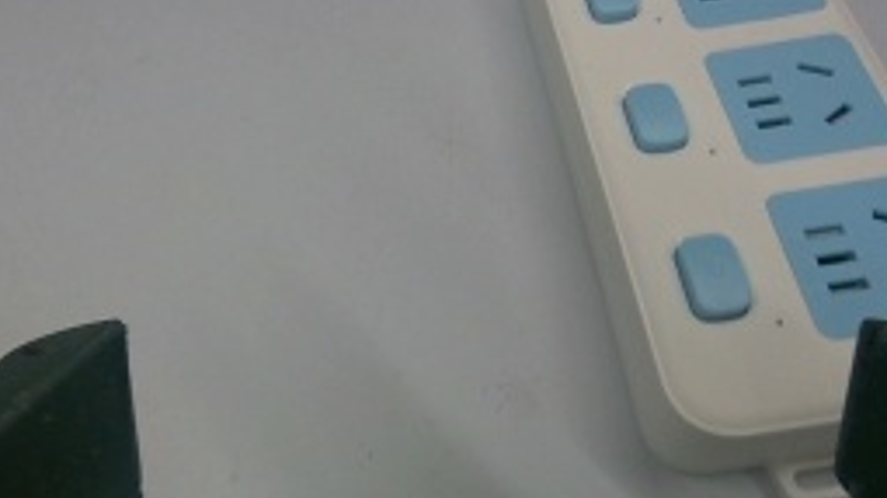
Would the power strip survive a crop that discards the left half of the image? yes
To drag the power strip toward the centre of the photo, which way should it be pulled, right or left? left
